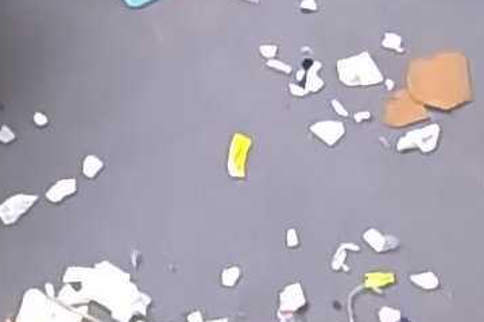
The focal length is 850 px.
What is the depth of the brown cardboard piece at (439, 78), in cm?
164.7
